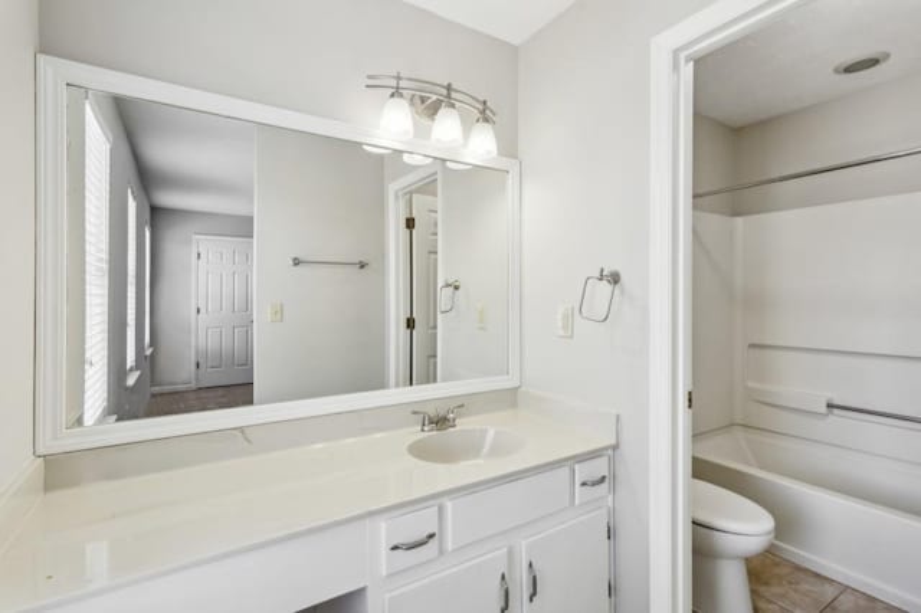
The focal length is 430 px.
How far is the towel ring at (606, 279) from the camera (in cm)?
157.2
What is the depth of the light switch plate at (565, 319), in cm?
174.3
